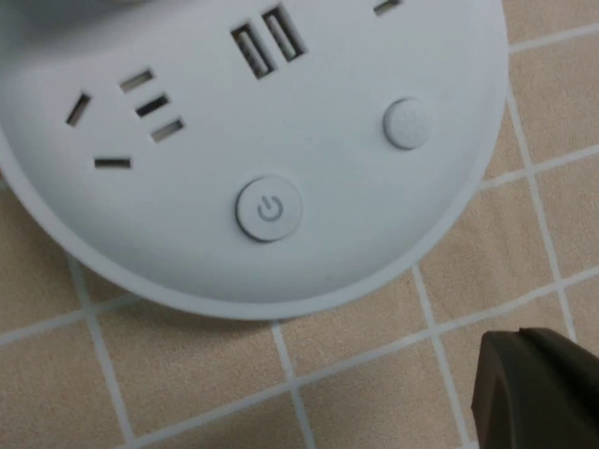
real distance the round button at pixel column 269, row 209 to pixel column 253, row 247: 0.4 inches
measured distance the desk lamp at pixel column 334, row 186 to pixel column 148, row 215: 1.7 inches
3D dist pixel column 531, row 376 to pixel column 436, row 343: 3.2 inches
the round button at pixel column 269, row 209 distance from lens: 5.1 inches
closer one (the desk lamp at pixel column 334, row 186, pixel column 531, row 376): pixel column 531, row 376
